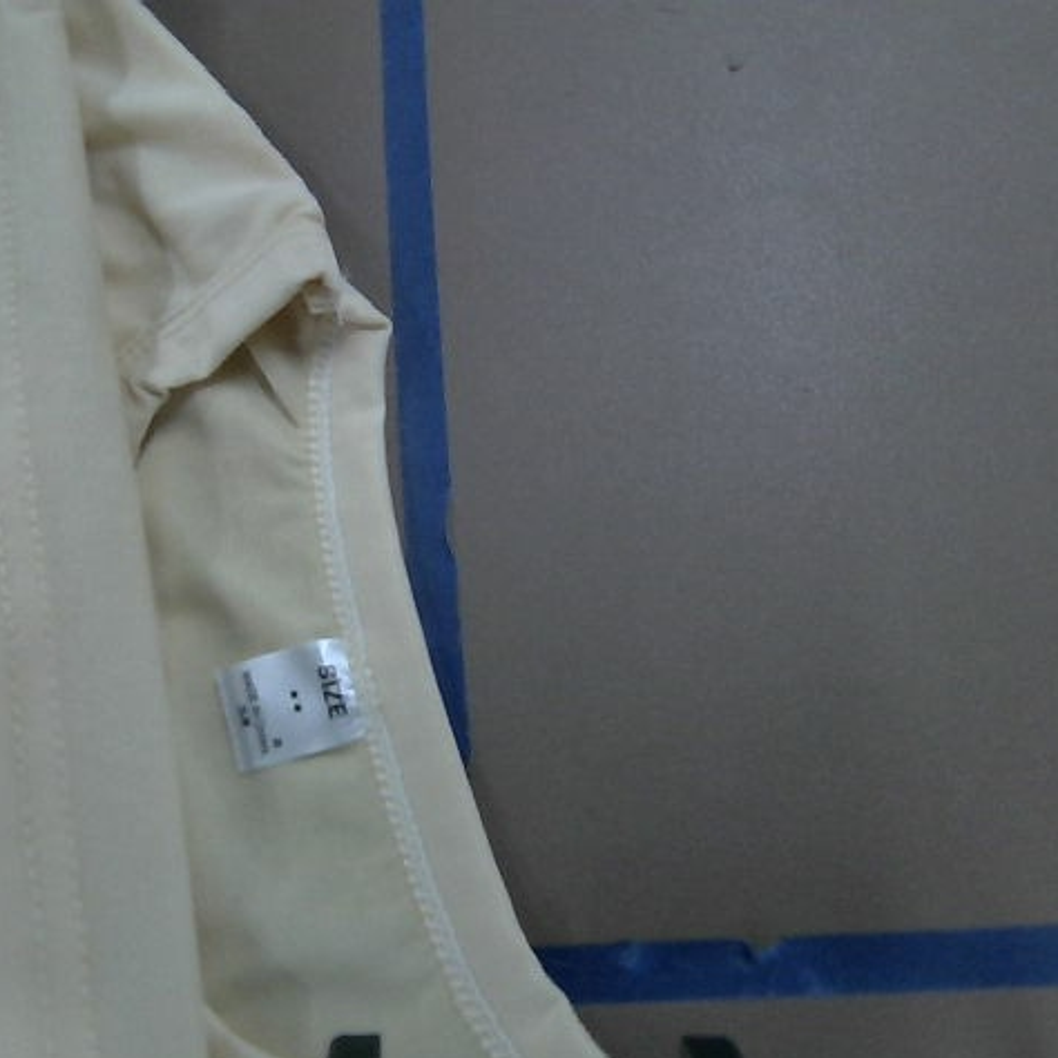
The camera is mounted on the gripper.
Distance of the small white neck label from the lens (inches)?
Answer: 7.7
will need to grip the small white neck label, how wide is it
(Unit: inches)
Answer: 1.0
